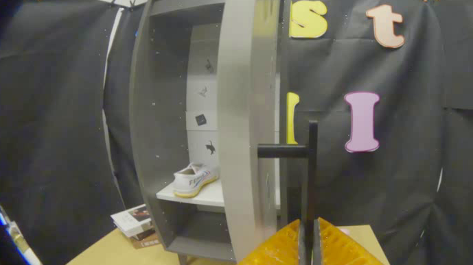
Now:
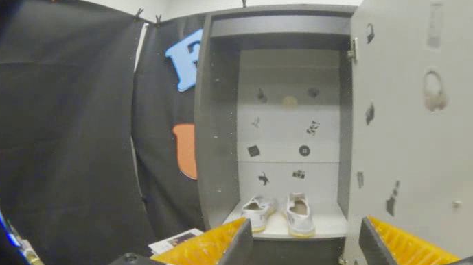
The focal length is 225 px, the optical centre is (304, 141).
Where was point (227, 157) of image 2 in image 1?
[175, 127]
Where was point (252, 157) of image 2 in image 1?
[199, 126]
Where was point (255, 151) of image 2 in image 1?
[202, 120]
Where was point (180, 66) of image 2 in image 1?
hidden
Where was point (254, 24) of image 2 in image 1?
[187, 1]
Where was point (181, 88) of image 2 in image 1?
hidden
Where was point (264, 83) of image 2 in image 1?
[212, 55]
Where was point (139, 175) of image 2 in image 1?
[111, 150]
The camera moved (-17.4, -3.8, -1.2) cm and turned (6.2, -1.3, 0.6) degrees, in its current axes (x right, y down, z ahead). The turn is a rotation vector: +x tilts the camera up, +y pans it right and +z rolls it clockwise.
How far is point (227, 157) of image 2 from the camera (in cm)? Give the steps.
In image 1: (175, 127)
Lens distortion: too large to triangulate
Depth by eye ≈ 64.1 cm
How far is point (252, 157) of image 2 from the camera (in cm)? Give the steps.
In image 1: (199, 126)
Lens distortion: too large to triangulate
Depth by eye ≈ 74.8 cm
